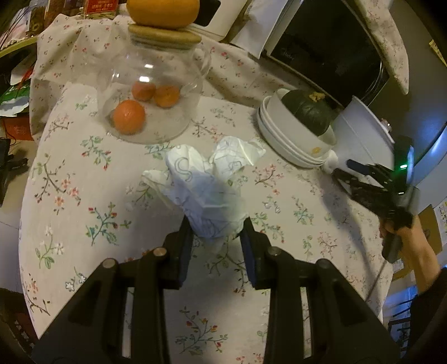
- Which is farther out, the floral counter at x=84, y=196 or the spot at pixel x=309, y=146? Reply in plain English.
- Between the spot at pixel x=309, y=146 and the floral counter at x=84, y=196, the one that lies farther from the camera is the spot at pixel x=309, y=146.
- Between the spot at pixel x=131, y=97 and the crumpled tissue at x=208, y=185, which is at greater depth? Reply in plain English.
- Comparing how far the spot at pixel x=131, y=97 and the crumpled tissue at x=208, y=185 are from the camera, the farther is the spot at pixel x=131, y=97.
- If you measured straight from the spot at pixel x=94, y=215 to the crumpled tissue at x=208, y=185 with a ruler, what would you get? A rough figure will do. Reply in plain English.
- distance from the spot at pixel x=94, y=215 to the crumpled tissue at x=208, y=185 is roughly 11 centimetres
- What's the camera's distance to the spot at pixel x=94, y=215? A rough figure will do. Reply in plain English.
- By my estimate, the spot at pixel x=94, y=215 is 12 centimetres from the camera.
- Looking at this photo, would you say the spot at pixel x=249, y=81 is nearer to the camera than the spot at pixel x=165, y=266? Answer yes or no.
- No.
- Looking at this photo, is the spot at pixel x=121, y=62 or the spot at pixel x=132, y=114 farther from where the picture was taken? Reply in plain English.
- Of the spot at pixel x=121, y=62 and the spot at pixel x=132, y=114, the more remote from the camera is the spot at pixel x=132, y=114.
